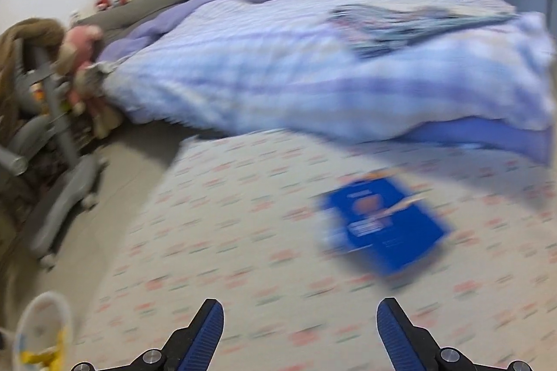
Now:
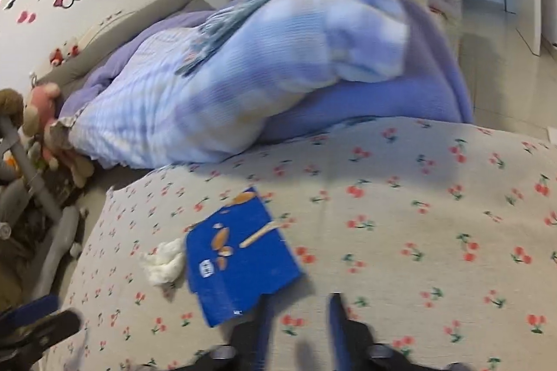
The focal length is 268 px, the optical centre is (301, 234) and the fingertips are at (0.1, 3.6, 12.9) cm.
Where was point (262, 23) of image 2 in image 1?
[467, 52]
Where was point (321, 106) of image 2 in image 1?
[465, 126]
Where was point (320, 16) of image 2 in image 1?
[509, 71]
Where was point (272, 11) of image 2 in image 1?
[476, 47]
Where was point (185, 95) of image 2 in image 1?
[368, 73]
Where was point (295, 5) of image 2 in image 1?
[493, 52]
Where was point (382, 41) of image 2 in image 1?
[541, 108]
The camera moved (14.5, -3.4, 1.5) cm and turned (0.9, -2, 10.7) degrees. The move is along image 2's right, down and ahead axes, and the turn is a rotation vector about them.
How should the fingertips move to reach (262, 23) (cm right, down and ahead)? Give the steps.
Match in image 1: (467, 52)
Lens distortion: too large to triangulate
Depth by eye ≈ 14.0 cm
Right of the camera ≈ -2.7 cm
Down from the camera ≈ -14.5 cm
Offset = (right, down, depth) − fingertips = (-2.7, -14.5, 14.0) − (0.1, 3.6, 12.9) = (-2.8, -18.1, 1.1) cm
Between the fingers? no
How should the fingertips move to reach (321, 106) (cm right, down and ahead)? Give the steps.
Match in image 1: (465, 126)
Lens distortion: too large to triangulate
Depth by eye ≈ 20.8 cm
Right of the camera ≈ 1.7 cm
Down from the camera ≈ -10.8 cm
Offset = (right, down, depth) − fingertips = (1.7, -10.8, 20.8) − (0.1, 3.6, 12.9) = (1.6, -14.4, 7.9) cm
Between the fingers? no
